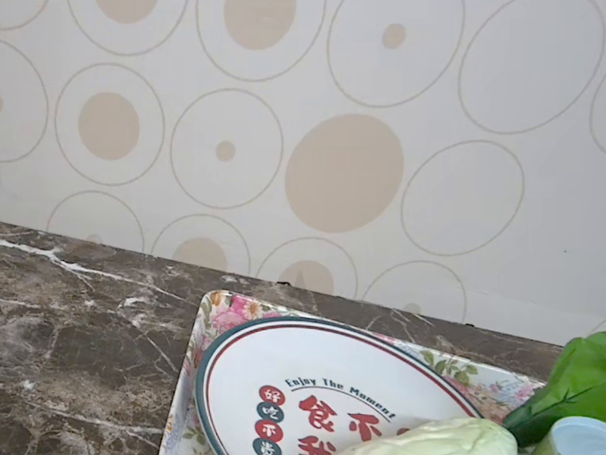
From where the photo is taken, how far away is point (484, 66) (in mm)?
531

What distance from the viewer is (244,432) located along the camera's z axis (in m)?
0.328

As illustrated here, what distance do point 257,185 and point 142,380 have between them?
23.9 cm

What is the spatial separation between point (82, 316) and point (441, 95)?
351mm

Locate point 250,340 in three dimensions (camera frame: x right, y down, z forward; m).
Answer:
(-0.038, 0.077, 0.396)

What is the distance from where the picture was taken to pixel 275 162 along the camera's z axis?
534 mm

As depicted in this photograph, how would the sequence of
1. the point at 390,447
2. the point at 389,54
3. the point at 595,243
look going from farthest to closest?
the point at 595,243, the point at 389,54, the point at 390,447

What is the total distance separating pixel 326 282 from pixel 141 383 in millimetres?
273

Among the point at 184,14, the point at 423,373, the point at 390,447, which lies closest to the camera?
the point at 390,447

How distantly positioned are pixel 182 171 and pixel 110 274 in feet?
0.398

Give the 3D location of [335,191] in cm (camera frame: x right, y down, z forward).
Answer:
(2.5, -3.0, 55.3)

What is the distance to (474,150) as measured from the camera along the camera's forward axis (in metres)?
0.558

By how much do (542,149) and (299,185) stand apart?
20.5 cm

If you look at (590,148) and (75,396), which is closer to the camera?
(75,396)

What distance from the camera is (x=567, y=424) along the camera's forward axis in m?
0.355

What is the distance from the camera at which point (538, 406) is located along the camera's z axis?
1.201 ft

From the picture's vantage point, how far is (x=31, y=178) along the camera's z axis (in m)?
0.498

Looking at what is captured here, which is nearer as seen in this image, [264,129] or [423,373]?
[423,373]

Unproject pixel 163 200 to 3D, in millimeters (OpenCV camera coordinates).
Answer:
(-137, -26, 529)

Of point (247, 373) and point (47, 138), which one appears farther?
point (47, 138)

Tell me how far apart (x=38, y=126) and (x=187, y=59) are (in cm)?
15.2

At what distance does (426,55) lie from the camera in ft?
1.703

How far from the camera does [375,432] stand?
1.230 feet
